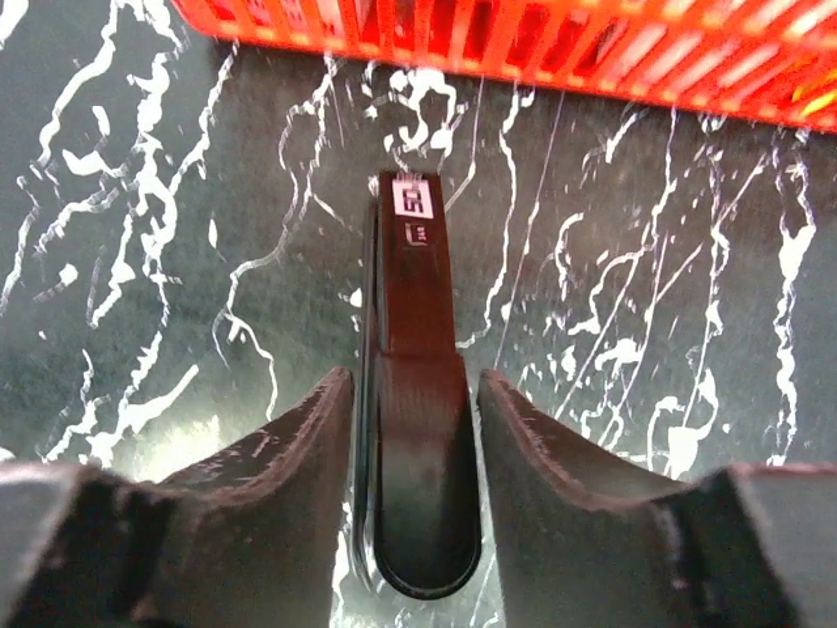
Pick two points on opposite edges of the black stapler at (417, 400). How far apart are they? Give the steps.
Real size ≈ 13.7 cm
Edges: (417, 173), (417, 598)
Size in pixels = 598 − 173 = 425 px
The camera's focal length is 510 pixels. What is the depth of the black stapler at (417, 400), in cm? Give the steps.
Depth = focal length × real size ÷ size in pixels = 510 × 13.7 ÷ 425 = 16.4 cm
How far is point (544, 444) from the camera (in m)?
0.090
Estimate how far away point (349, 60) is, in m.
0.232
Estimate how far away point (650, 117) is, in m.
0.243
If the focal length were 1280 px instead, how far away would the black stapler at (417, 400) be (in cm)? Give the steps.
Depth = focal length × real size ÷ size in pixels = 1280 × 13.7 ÷ 425 = 41.3 cm
